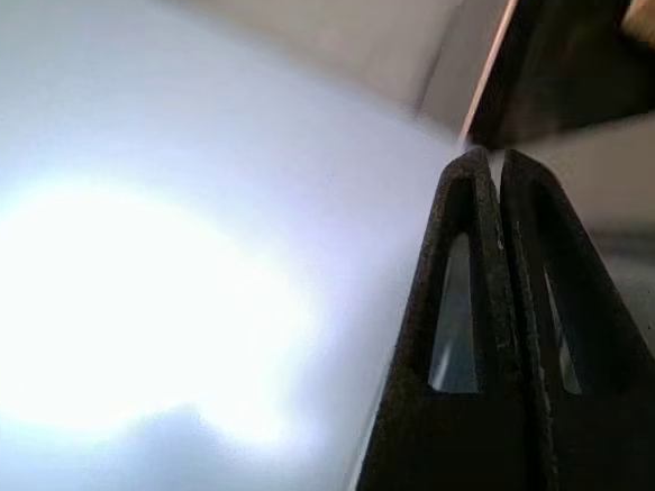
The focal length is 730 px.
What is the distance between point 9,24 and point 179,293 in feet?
0.760

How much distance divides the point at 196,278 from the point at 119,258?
0.052 m

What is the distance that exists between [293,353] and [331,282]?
2.32 inches

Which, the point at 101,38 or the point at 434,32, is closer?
the point at 101,38

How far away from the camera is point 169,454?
0.508 metres

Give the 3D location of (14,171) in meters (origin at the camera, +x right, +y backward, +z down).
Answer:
(-0.210, -0.528, -0.052)

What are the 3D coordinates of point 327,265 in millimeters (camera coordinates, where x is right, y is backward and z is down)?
(2, -557, 15)

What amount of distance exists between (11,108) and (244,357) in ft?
0.781

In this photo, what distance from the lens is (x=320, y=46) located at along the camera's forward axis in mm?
1432

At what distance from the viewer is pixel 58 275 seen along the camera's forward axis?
20.38 inches

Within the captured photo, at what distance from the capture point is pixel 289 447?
0.524 metres

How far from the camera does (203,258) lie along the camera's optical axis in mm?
540

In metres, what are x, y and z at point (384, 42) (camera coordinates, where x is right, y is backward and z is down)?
(0.119, -1.461, -0.416)

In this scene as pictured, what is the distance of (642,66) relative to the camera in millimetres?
969

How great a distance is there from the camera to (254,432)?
1.712 ft

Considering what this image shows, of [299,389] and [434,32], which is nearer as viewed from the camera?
[299,389]

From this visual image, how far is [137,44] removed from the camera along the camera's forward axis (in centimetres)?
56.9

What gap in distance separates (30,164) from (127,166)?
0.062 meters

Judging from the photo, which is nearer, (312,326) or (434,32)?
(312,326)

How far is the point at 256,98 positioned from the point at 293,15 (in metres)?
0.922

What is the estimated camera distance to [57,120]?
54.2 cm
